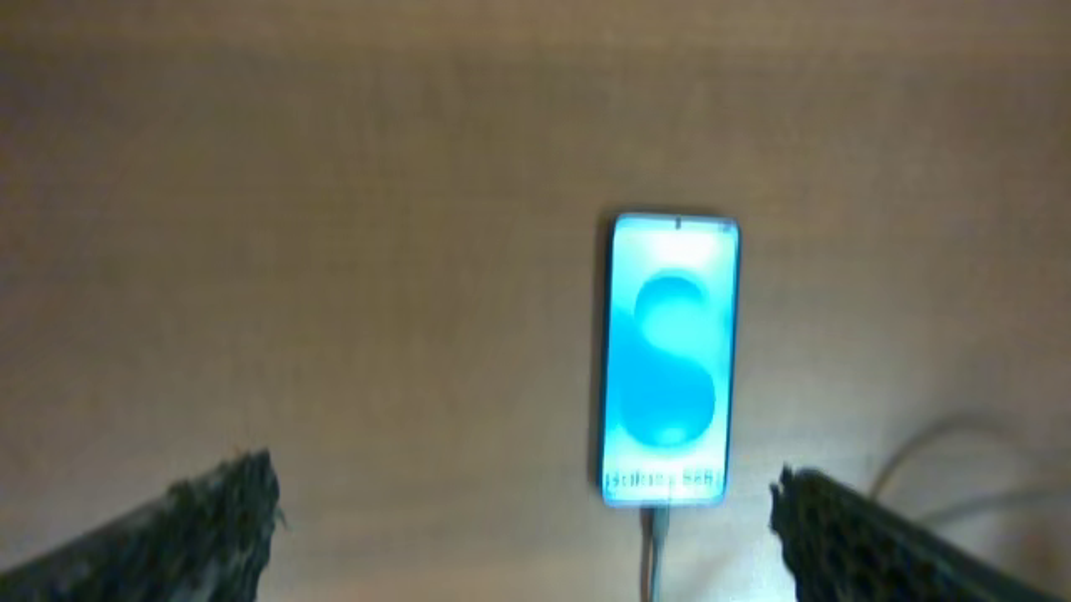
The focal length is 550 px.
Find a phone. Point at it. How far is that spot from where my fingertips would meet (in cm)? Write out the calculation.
Where the fingertips would meet: pixel (531, 494), depth ≈ 9.5 cm
Phone: pixel (675, 251), depth ≈ 29.8 cm
Forward = object depth - fingertip depth = 29.8 - 9.5 = 20.3 cm
Right of the fingertips ≈ 7.7 cm
Down from the fingertips ≈ -6.1 cm
Straight-line distance = √(forward² + right² + down²) = √(20.3² + 7.7² + (-6.1)²) = 22.6 cm
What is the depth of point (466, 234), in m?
0.290
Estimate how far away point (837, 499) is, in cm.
8.2
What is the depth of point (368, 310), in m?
0.283
